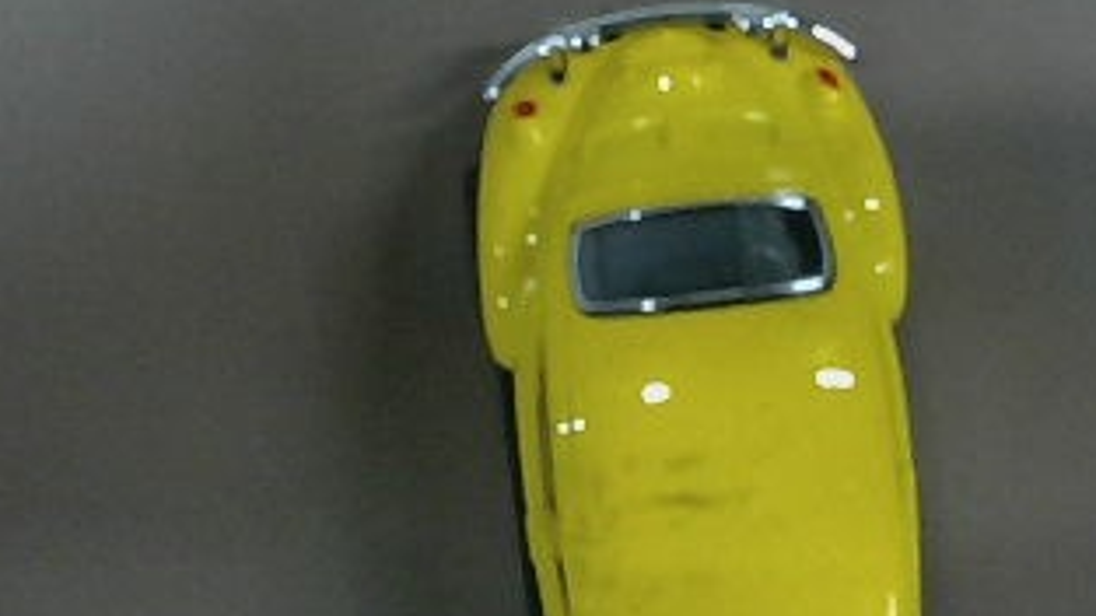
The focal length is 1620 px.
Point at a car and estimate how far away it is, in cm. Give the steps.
Pixel: (691, 218)
Endpoints: (519, 494), (910, 456)
Apparent size = sqrt((910 - 519)^2 + (494 - 456)^2) = 393 px
True size ≈ 3.9 cm
Depth = focal length * true size / apparent size = 1620 * 3.9 / 393 = 16.1 cm
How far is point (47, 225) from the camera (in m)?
0.182
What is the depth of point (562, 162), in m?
0.163
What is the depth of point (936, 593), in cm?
18.8
